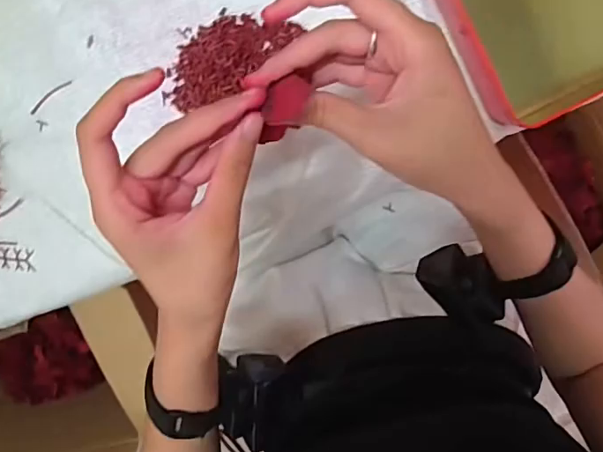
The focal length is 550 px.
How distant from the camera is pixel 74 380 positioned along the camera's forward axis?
0.973 meters

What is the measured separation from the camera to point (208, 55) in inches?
16.67

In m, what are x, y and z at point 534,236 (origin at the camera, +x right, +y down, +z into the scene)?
(0.132, 0.007, 0.290)

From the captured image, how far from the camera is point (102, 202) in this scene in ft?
0.789

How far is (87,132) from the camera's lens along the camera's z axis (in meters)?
0.228

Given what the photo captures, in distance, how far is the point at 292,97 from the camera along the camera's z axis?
0.249 meters

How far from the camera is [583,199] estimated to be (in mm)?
851

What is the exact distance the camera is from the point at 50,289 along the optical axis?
486mm

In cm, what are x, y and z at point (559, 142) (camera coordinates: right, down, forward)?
(41.6, -13.2, 80.3)

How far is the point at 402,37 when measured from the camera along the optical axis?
23.4cm

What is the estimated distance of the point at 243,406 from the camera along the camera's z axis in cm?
33.5
